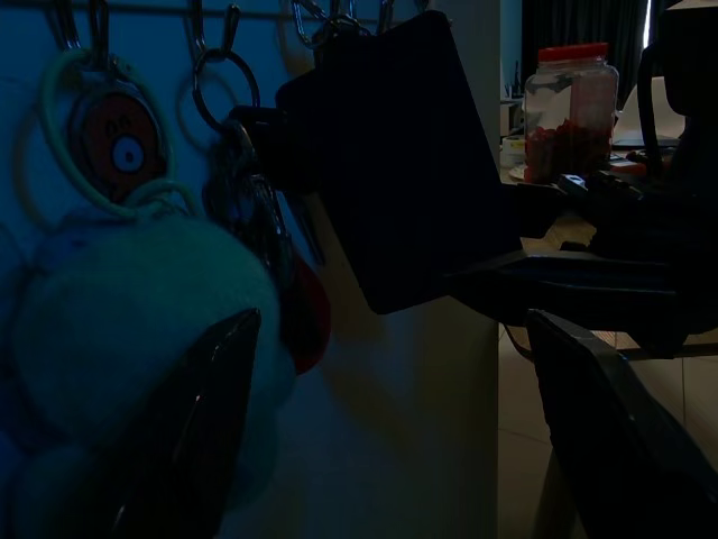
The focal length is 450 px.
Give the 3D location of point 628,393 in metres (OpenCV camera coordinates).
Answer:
(0.044, 0.020, 0.072)

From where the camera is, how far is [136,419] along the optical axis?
7.0cm

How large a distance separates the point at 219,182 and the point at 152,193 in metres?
0.029

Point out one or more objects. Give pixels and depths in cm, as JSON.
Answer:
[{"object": "red-lidded jar", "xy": [571, 107], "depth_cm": 80.6}]

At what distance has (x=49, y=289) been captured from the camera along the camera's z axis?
86 mm

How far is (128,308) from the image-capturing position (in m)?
0.090

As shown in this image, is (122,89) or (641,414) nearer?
(641,414)

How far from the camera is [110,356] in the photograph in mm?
88

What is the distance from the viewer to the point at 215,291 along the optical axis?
10.1 cm

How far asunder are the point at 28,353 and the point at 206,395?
1.52 inches

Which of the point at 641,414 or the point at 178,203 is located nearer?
the point at 641,414

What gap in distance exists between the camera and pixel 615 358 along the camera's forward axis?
79 millimetres

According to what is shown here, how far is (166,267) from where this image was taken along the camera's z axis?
0.314 feet

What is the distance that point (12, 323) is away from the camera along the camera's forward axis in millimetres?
87

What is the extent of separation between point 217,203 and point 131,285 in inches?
2.11

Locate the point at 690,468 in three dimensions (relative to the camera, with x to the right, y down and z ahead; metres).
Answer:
(0.045, 0.027, 0.060)

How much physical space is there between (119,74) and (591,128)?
87.8 centimetres

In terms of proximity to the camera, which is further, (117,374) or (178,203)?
(178,203)
